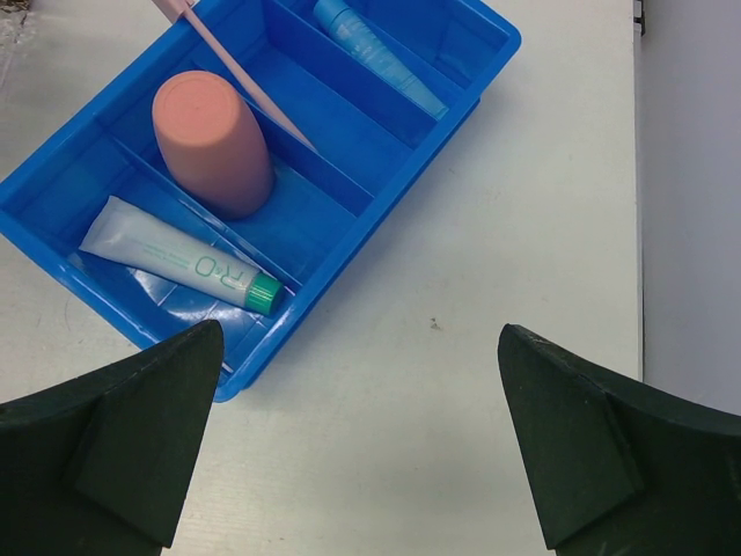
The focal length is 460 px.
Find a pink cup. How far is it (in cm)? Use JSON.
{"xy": [206, 130], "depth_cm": 27.6}
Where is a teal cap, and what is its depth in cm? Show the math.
Position in the image: (263, 295)
Edge pixels: (254, 311), (274, 278)
Apparent span = √((274 − 254)² + (311 − 278)²) = 39 px
True span ≈ 2.8 cm
Depth = focal length × true span ÷ apparent span = 460 × 2.8 ÷ 39 = 33.0 cm
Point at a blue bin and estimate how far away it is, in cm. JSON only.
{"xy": [374, 138], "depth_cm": 40.2}
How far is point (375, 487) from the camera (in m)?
0.348
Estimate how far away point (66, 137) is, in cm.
29.1
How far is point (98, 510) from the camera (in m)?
0.080
